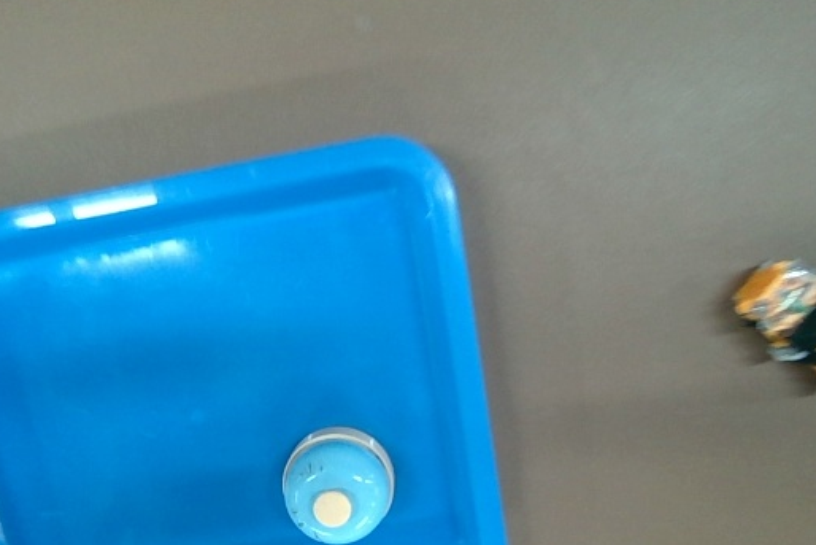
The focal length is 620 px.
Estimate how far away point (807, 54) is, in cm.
30.7
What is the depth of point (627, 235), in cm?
32.9
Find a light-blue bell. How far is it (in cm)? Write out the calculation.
Pixel: (337, 485)
Edge pixels: (327, 428), (350, 541)
Size in the image = √((350 − 327)² + (541 − 428)²) = 115 px
Real size ≈ 6.3 cm
Distance from the camera = focal length × real size / size in the image = 620 × 6.3 / 115 = 34.0 cm
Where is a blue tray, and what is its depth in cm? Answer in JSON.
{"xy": [56, 374], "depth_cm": 36.2}
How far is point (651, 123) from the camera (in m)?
0.317
